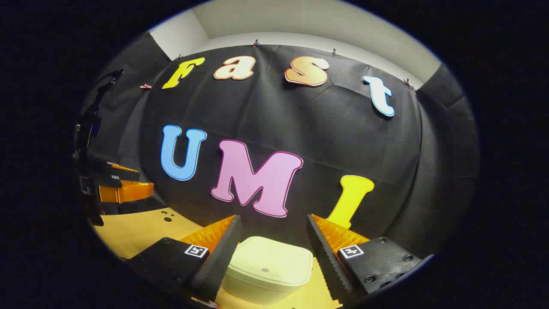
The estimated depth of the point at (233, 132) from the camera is 20.9 in.
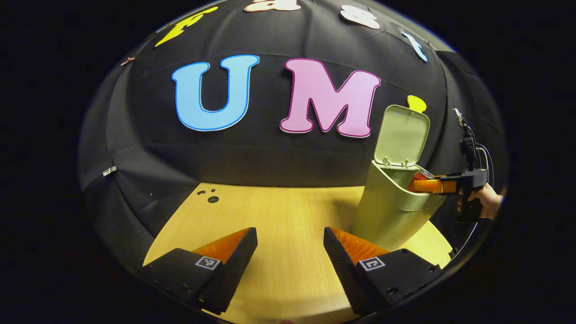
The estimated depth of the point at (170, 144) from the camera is 17.7 in.
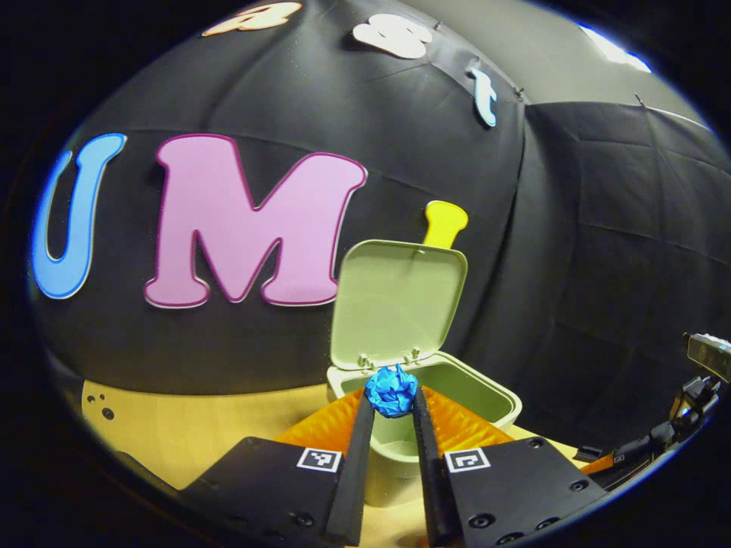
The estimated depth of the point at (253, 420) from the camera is 16.2 in.
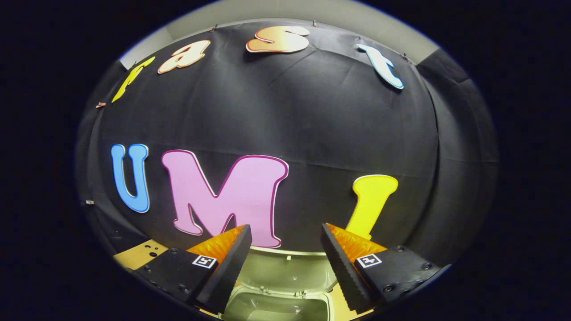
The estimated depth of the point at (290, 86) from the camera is 11.6 in.
